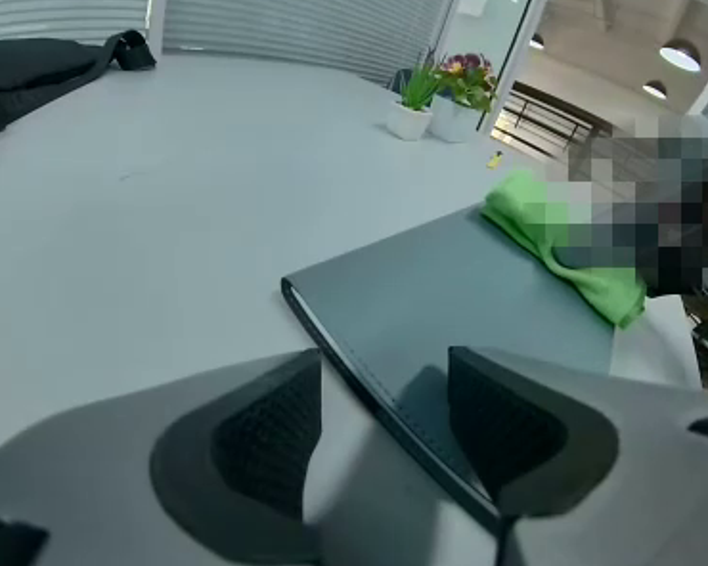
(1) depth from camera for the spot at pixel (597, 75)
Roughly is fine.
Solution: 91 inches
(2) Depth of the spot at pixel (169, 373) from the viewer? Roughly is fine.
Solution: 4 inches
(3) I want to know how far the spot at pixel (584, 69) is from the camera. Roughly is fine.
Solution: 94 inches
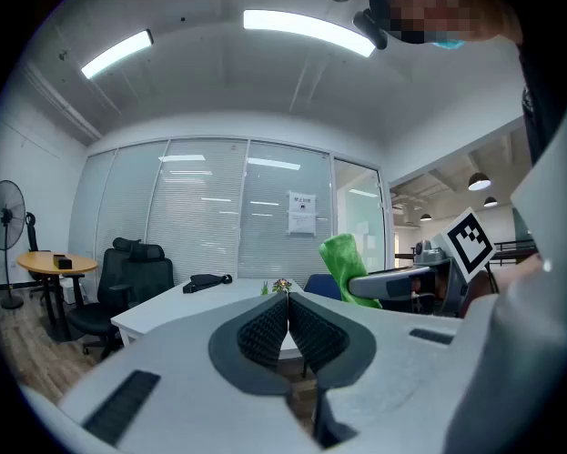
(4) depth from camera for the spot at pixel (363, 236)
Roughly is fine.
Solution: 68 inches
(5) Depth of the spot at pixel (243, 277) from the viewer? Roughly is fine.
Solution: 52 inches
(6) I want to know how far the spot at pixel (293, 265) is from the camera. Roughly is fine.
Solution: 57 inches
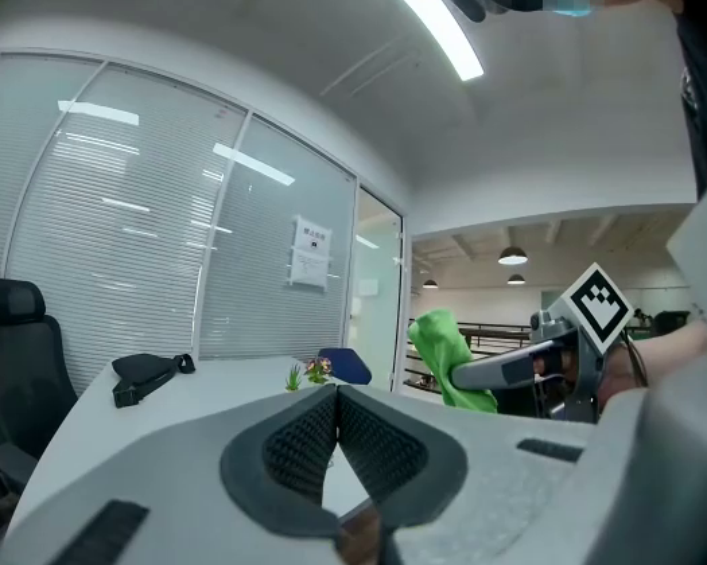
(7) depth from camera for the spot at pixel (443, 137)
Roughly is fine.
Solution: 93 inches
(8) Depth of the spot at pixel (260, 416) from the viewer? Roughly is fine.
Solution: 3 inches
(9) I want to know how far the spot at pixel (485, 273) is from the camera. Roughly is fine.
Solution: 154 inches
